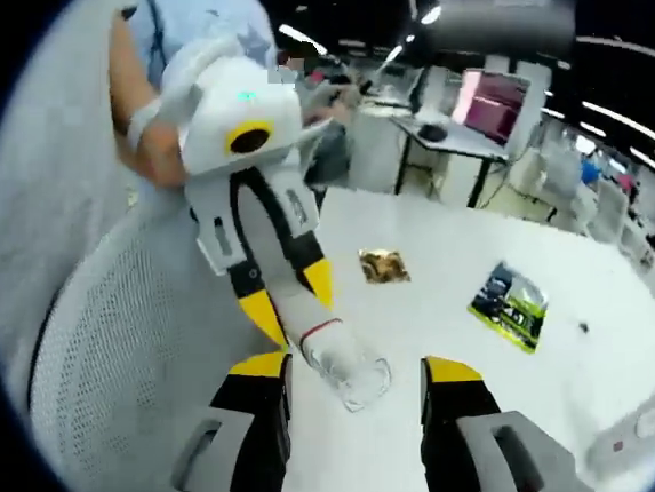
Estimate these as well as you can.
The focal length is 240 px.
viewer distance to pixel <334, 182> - 1893 millimeters.
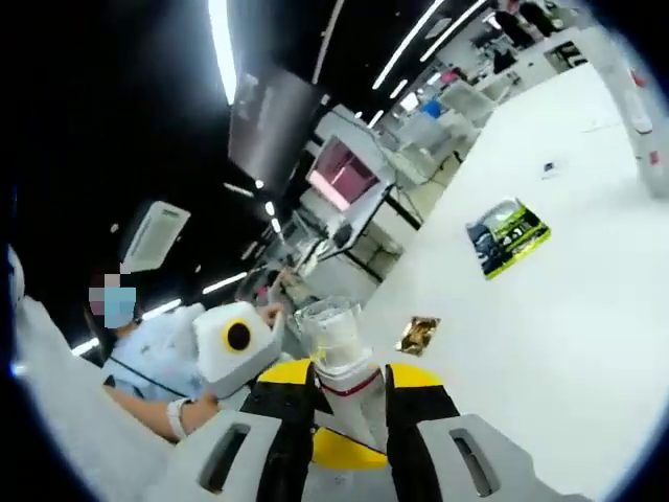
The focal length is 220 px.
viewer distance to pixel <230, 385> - 131 millimeters.
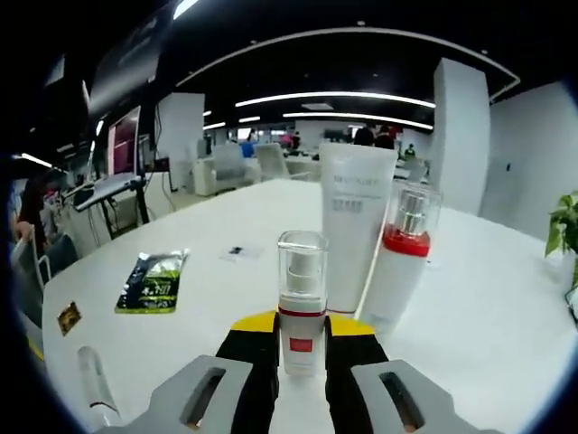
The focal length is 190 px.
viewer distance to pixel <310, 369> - 115 millimeters.
